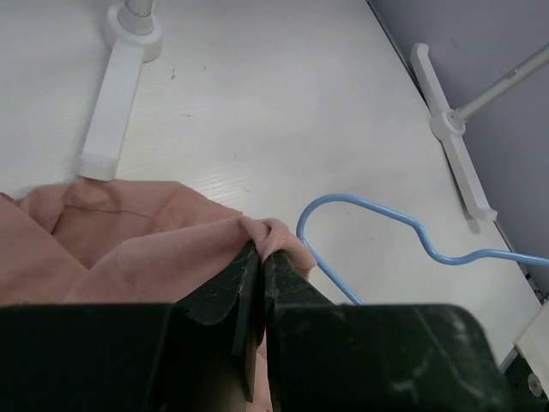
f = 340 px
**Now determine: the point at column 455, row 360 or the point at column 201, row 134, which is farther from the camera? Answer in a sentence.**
Of the point at column 455, row 360 and the point at column 201, row 134, the more distant from the viewpoint is the point at column 201, row 134.

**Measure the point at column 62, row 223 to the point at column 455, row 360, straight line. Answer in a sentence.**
distance from the point at column 62, row 223 to the point at column 455, row 360 is roughly 30.7cm

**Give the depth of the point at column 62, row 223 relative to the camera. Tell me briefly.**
The depth of the point at column 62, row 223 is 27.1cm.

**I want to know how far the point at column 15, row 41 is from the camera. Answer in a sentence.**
Along the camera's viewing axis, the point at column 15, row 41 is 31.3cm out.

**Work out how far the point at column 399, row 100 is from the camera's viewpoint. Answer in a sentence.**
The estimated depth of the point at column 399, row 100 from the camera is 58.5cm.

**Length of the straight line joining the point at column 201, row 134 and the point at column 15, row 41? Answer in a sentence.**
The real-world distance between the point at column 201, row 134 and the point at column 15, row 41 is approximately 18.8cm.

